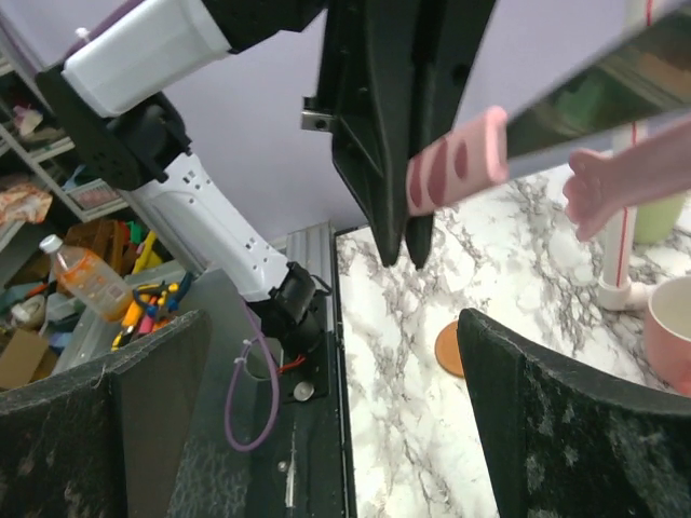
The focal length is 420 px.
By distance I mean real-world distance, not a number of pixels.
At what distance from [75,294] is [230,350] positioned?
0.37 meters

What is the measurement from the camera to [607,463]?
0.216 feet

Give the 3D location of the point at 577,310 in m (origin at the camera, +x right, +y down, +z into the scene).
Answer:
(0.295, 0.062, 0.544)

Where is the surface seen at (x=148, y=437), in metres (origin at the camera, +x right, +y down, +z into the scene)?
(-0.051, 0.045, 0.107)

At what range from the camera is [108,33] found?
0.33m

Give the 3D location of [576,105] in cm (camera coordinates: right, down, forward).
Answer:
(4.5, -3.1, 8.3)

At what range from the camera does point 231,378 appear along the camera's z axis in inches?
26.04

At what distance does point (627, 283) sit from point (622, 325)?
2.15 inches

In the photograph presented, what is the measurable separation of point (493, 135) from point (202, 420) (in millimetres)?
631

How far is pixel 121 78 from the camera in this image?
0.35m

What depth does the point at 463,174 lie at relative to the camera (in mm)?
121

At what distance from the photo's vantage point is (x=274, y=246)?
2.852ft

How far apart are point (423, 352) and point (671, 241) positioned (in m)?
0.37

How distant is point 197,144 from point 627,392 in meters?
0.78

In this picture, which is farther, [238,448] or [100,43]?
[238,448]

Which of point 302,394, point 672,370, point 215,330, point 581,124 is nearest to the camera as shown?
point 581,124

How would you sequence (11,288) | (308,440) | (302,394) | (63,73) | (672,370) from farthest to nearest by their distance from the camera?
(11,288) → (302,394) → (308,440) → (672,370) → (63,73)

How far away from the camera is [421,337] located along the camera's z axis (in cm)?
59.7

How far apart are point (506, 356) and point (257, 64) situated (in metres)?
0.67

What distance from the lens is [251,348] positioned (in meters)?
0.69

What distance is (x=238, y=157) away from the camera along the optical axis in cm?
76.3

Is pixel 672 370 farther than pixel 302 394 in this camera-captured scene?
No

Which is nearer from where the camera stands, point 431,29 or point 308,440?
point 431,29
